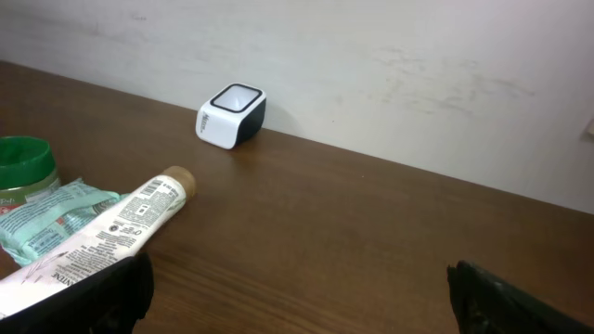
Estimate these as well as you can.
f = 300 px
Query: To set a cup down as far from the green-lidded jar as possible, which side of the image should it go on, left or right?
Result: right
Query: Reading the picture downward from its upper edge, which comes last, the white tube or the green-lidded jar?
Result: the white tube
Query: To keep clear of the white tube, should the operator jog the gripper to the right or left, as seen in the camera image?
Result: right
Query: As the camera sees it, are both 'the gripper isn't right of the white tube' and 'the white tube isn't left of the gripper' true?
Result: no
Query: If the photo were read like a map with north at the top, which of the green-lidded jar or the white tube would be further north?
Result: the green-lidded jar
